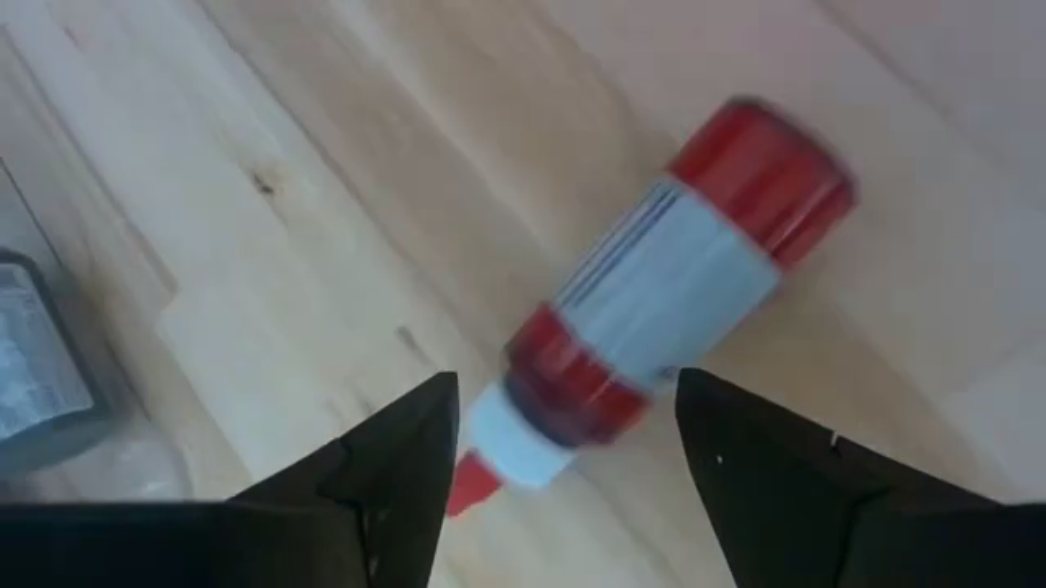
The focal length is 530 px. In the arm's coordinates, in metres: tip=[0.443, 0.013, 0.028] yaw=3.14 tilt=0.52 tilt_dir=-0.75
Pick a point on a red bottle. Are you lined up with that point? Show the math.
Red bottle: pixel (687, 245)
Spot straight below the gripper: (588, 384)
Offset right in the image ≈ 0.021 m
Offset up in the image ≈ 0.030 m
Image right, in the arm's axes = (cos(yaw), sin(yaw)) = (cos(3.14), sin(3.14)) = (-1.000, 0.002)
Image up, in the arm's axes = (-sin(yaw), cos(yaw)) = (-0.002, -1.000)
Move = offset right · image right + offset up · image up = 0.021 · (-1.000, 0.002) + 0.030 · (-0.002, -1.000) = (-0.021, -0.030) m
Goal = tip + move = (0.443, 0.013) + (-0.021, -0.030) = (0.422, -0.017) m
Length of the move = √((-0.021)² + (-0.030)²) = 0.037 m
Lined up (within 0.02 m)? 0.037 ≥ 0.02, so no
